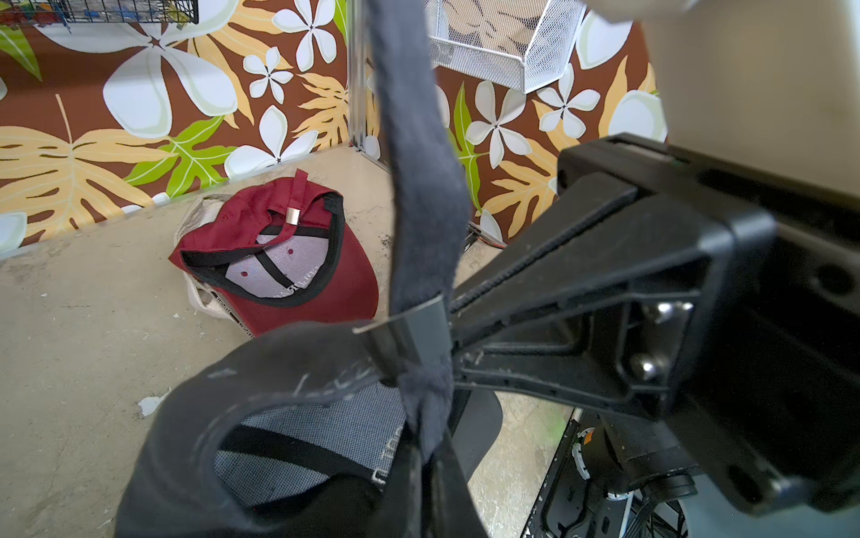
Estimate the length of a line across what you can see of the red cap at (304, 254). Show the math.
True size ~ 16.9 cm
Edges: (218, 291), (353, 234)
Apparent size = sqrt((353 - 218)**2 + (291 - 234)**2) = 147 px
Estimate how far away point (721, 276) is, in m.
0.065
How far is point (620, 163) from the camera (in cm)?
9.6
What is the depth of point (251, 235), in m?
0.414
